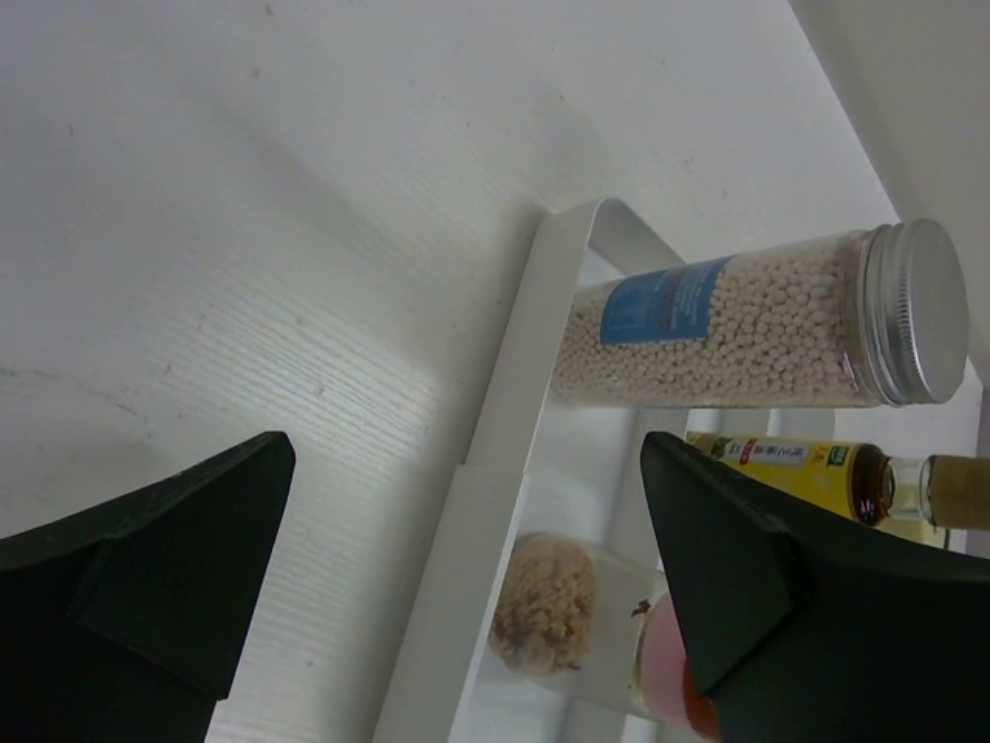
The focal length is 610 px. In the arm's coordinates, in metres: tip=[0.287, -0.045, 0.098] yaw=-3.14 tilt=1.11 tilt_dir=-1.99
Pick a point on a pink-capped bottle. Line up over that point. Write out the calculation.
Pink-capped bottle: at (573, 604)
Where the gripper would land: (315, 441)
Error right in the image ≈ 0.082 m
Error up in the image ≈ -0.061 m
Image right, in the arm's axes = (cos(yaw), sin(yaw)) = (cos(-3.14), sin(-3.14)) = (-1.000, -0.002)
Image up, in the arm's axes = (-sin(yaw), cos(yaw)) = (0.002, -1.000)
Move = error right × image right + error up × image up = 0.082 × (-1.000, -0.002) + (-0.061) × (0.002, -1.000) = (-0.082, 0.061) m
New position = tip + move = (0.287, -0.045) + (-0.082, 0.061) = (0.205, 0.016) m
Length of the move = √((-0.082)² + 0.061²) = 0.102 m
Lined up already (within 0.02 m)? 0.102 ≥ 0.02, so no
